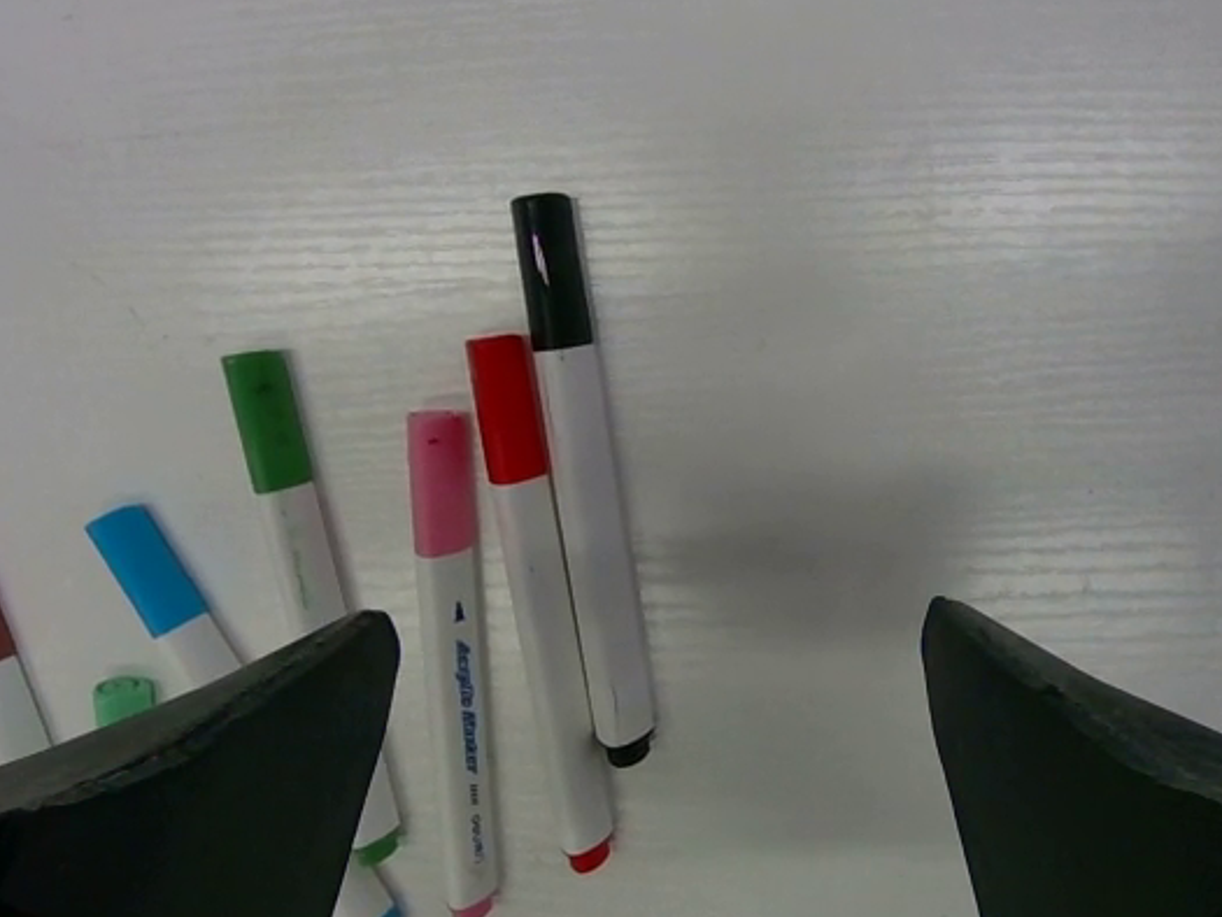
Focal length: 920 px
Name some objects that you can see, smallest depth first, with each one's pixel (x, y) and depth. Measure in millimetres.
pink marker: [501, 366], 191 mm
black marker: [587, 487], 198 mm
green marker: [273, 441], 200 mm

